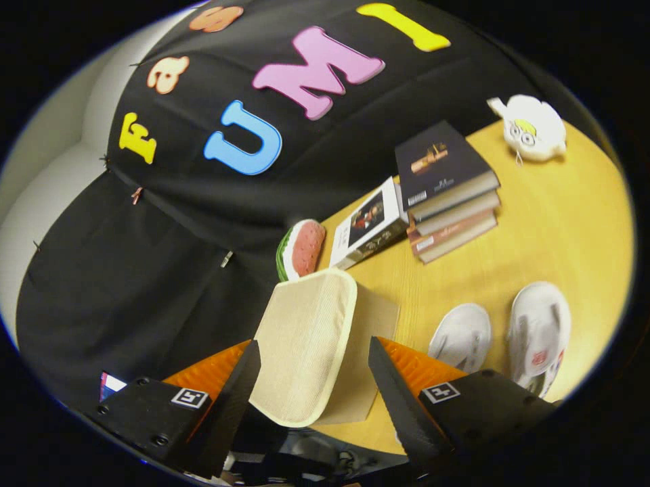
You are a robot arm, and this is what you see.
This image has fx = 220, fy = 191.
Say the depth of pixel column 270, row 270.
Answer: around 50.5 in
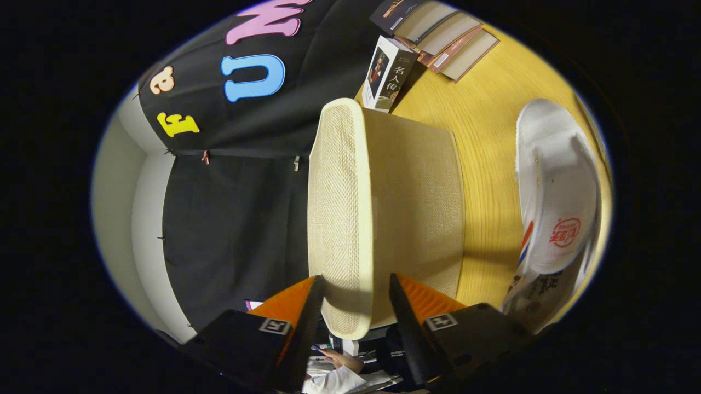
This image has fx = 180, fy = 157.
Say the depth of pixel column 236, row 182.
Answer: around 40.4 in
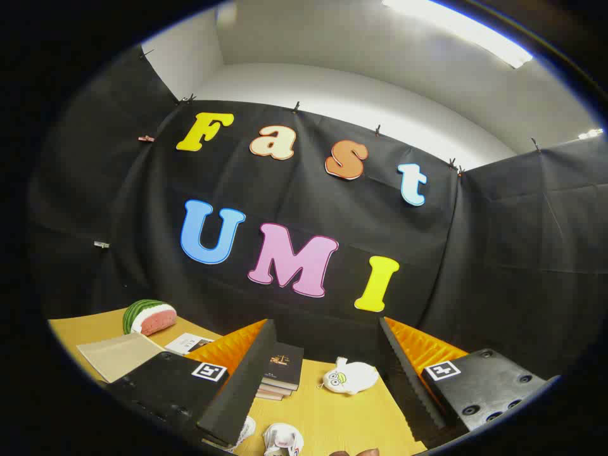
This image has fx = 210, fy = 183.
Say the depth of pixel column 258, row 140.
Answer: around 39.1 in
